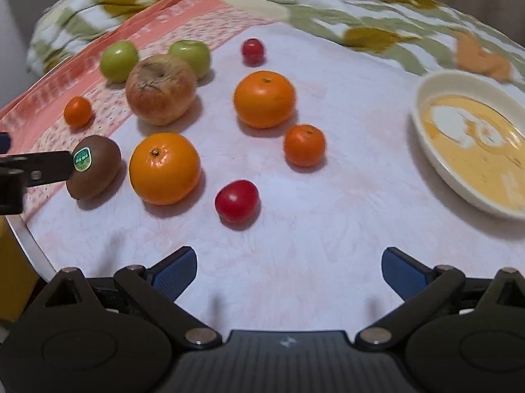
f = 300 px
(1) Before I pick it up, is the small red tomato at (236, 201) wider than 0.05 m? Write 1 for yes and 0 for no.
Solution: 0
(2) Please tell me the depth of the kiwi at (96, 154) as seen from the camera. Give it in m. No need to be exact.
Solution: The range from the camera to the kiwi at (96, 154) is 0.21 m.
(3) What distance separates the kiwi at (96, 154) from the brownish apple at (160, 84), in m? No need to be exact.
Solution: The 3D distance between the kiwi at (96, 154) and the brownish apple at (160, 84) comes to 0.08 m.
